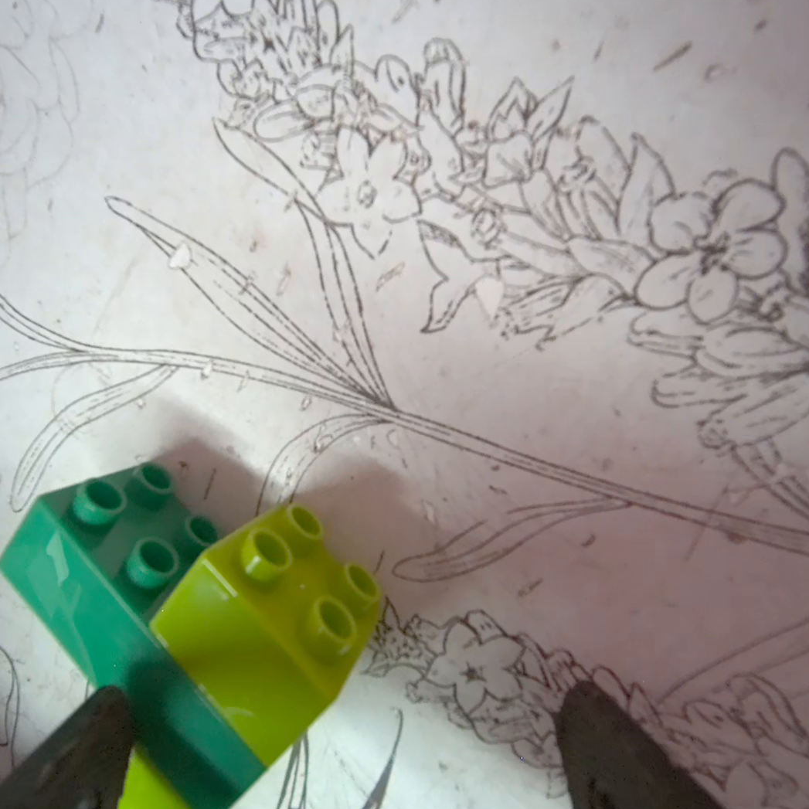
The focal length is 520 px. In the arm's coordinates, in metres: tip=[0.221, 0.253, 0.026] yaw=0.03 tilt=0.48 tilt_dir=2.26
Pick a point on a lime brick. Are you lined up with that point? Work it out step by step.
Lime brick: at (282, 630)
Spot straight below the gripper: (378, 657)
Offset right in the picture ≈ -0.009 m
Offset up in the picture ≈ 0.017 m
Picture right, in the arm's axes = (cos(yaw), sin(yaw)) = (cos(0.03), sin(0.03)) = (1.000, 0.030)
Picture up, in the arm's axes = (-sin(yaw), cos(yaw)) = (-0.030, 1.000)
Move = offset right · picture right + offset up · picture up = -0.009 · (1.000, 0.030) + 0.017 · (-0.030, 1.000) = (-0.010, 0.017) m
Goal = tip + move = (0.221, 0.253) + (-0.010, 0.017) = (0.211, 0.270) m
Distance to move = √((-0.010)² + 0.017²) = 0.01972 m
Lined up (within 0.02 m)? 0.01972 < 0.02, so yes
